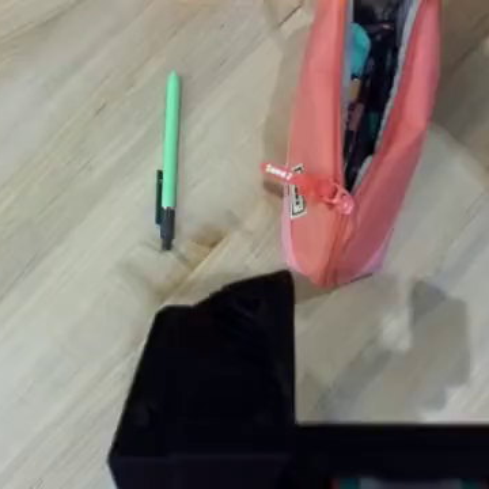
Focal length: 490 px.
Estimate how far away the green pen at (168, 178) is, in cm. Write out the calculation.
True size ≈ 14.4 cm
Edges: (164, 250), (175, 74)
Size in pixels = √((175 - 164)² + (250 - 74)²) = 176 px
Depth = focal length × true size / size in pixels = 490 × 14.4 / 176 = 40.1 cm
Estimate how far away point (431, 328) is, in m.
0.388
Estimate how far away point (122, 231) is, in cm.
38.8
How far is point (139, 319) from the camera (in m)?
0.379
